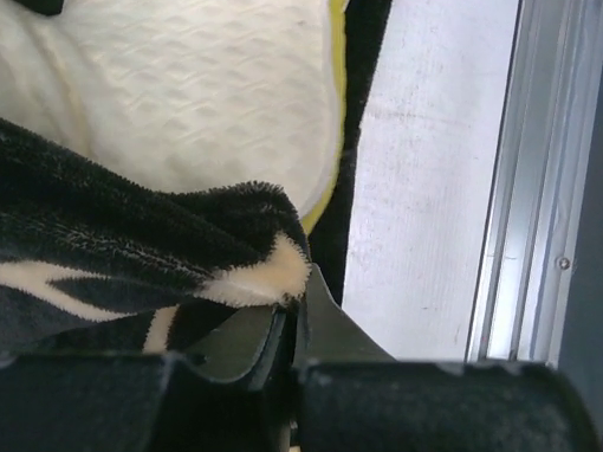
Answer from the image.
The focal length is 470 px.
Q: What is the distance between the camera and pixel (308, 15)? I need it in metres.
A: 0.252 metres
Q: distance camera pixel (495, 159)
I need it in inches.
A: 14.5 inches
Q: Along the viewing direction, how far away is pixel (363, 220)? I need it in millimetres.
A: 346 millimetres
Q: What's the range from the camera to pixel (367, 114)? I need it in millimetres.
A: 344 millimetres
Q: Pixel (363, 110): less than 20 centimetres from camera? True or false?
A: False
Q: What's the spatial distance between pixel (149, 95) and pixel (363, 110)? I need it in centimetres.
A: 16.1 centimetres
